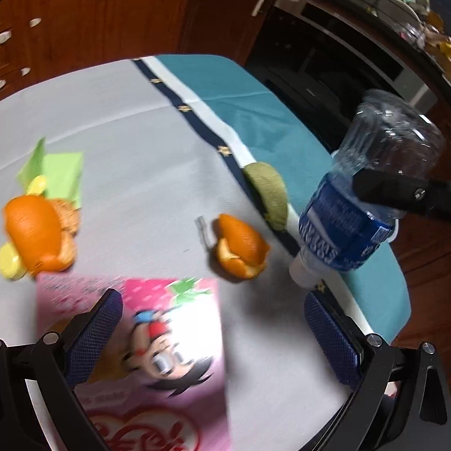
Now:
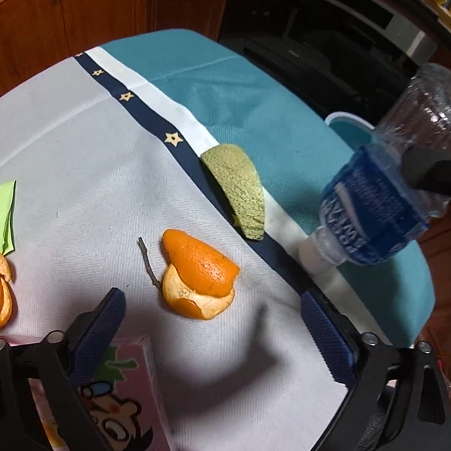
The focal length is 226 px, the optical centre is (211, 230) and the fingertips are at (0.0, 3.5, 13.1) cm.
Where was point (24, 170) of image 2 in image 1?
[90, 146]
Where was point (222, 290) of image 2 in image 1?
[258, 260]
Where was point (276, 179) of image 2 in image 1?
[294, 193]
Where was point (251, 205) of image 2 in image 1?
[279, 206]
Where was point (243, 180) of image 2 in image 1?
[275, 189]
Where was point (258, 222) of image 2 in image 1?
[283, 219]
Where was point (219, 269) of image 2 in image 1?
[256, 244]
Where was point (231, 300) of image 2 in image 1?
[263, 268]
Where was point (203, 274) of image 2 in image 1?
[246, 246]
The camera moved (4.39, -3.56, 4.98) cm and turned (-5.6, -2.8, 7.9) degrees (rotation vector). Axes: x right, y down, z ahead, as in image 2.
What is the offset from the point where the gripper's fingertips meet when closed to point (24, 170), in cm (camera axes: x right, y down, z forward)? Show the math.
Match in image 1: (90, 146)
Lens distortion: too large to triangulate
Depth by eye ≈ 15.1 cm
Right of the camera ≈ -17.4 cm
Down from the camera ≈ -5.5 cm
From the fingertips = (right, down, depth) - fingertips = (-17.4, -5.5, 15.1) - (0.0, 3.5, 13.1) = (-17.4, -9.0, 2.0) cm
Between the fingers? no
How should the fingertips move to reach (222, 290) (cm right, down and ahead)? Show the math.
Match in image 1: (258, 260)
Lens distortion: small
With the camera's turn undone = (258, 260) rotated by (5.6, 2.8, -7.9) degrees = (271, 231)
Parallax in y = 231 - 290 = -59 px
Pixels from centre = 231 - 230 = 1 px
Depth = (focal length × move down - pixels from centre × move ahead) / parallax = (226 × (-3.56) - 1 × 4.98) / (-59) = (-804.56 - 4.98) / (-59) = -809.54 / (-59) = 13.7 cm
Right of the camera = (x - centre x) × depth / focal length = (222 - 211) × 13.7 / 226 = 0.7 cm
Down from the camera = (y - centre y) × depth / focal length = (290 - 230) × 13.7 / 226 = 3.6 cm
From the fingertips = (right, down, depth) - fingertips = (0.7, 3.6, 13.7) - (0.0, 3.5, 13.1) = (0.7, 0.1, 0.6) cm
Between the fingers? maybe
